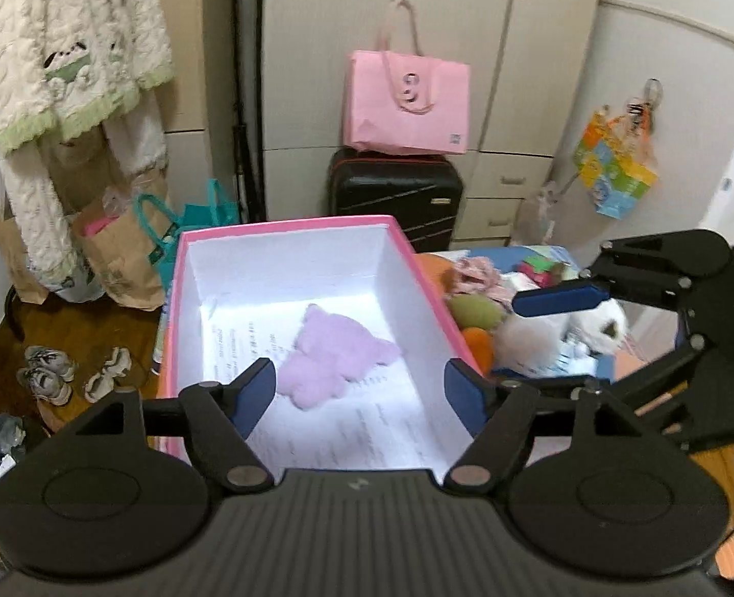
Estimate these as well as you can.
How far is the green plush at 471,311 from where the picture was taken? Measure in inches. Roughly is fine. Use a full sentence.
The estimated depth of the green plush at 471,311 from the camera is 16 in.

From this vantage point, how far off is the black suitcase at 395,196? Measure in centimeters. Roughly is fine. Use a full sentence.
Relative to the camera, the black suitcase at 395,196 sits at a depth of 95 cm.

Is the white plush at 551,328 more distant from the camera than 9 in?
Yes

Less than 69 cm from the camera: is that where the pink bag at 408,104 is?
No

